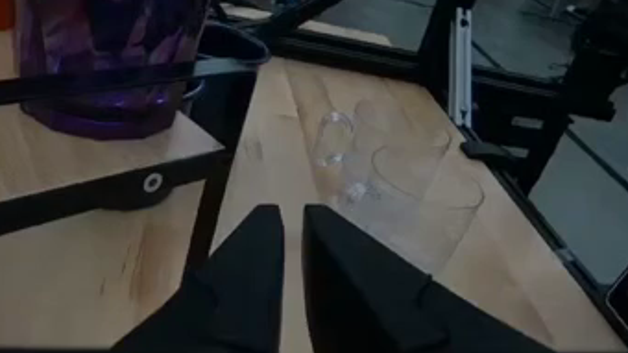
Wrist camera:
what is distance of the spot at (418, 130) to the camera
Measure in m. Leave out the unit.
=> 0.683
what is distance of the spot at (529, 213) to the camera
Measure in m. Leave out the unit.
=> 0.585
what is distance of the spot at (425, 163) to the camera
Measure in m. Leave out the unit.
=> 0.459
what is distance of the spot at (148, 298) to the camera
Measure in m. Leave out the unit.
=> 0.351
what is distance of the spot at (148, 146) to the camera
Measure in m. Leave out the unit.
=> 0.207
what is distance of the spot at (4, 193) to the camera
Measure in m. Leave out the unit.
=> 0.166
